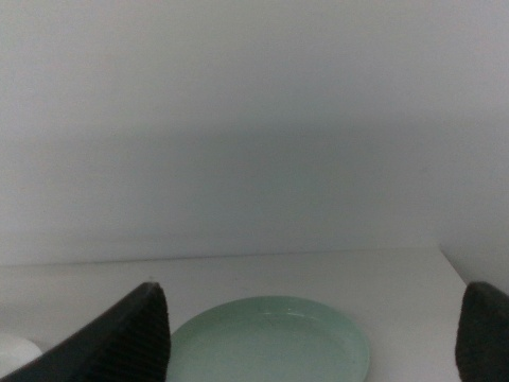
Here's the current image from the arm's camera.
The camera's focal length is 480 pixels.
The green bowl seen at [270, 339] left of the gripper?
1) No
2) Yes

2

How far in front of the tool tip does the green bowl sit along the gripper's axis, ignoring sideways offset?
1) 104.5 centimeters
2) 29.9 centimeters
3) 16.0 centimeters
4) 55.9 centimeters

2

